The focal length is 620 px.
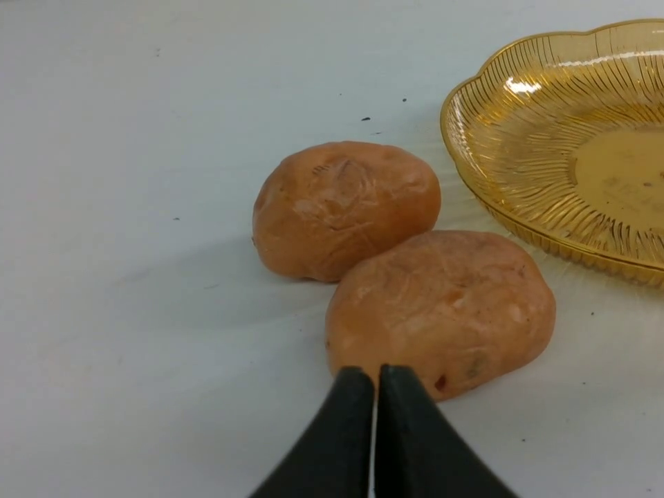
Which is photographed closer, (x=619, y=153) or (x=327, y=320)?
(x=327, y=320)

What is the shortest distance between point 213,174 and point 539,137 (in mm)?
196

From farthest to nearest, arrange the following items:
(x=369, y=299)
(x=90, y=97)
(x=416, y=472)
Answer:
(x=90, y=97)
(x=369, y=299)
(x=416, y=472)

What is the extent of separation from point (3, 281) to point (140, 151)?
0.120 metres

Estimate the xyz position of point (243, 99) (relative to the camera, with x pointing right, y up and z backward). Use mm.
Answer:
(-62, 105, -445)

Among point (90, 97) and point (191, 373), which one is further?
point (90, 97)

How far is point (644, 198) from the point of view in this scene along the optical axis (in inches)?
12.98

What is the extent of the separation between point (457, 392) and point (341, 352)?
0.046m

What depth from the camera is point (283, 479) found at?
0.077m

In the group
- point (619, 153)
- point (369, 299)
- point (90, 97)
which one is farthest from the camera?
point (90, 97)

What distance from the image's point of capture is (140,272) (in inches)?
12.71

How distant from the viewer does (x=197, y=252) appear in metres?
0.331

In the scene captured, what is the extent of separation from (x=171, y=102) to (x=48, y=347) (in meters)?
0.218

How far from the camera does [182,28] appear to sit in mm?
546

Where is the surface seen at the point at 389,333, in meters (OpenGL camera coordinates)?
(0.020, -0.029, -0.212)

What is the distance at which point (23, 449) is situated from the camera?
0.828 ft

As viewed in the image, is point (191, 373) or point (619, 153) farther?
point (619, 153)

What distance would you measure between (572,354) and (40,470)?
220mm

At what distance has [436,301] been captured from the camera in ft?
0.711

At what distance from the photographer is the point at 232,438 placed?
248mm

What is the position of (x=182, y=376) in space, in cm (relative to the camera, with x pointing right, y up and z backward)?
(-6.4, -5.5, -27.3)

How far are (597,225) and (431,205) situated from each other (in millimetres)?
96

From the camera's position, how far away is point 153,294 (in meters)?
0.311
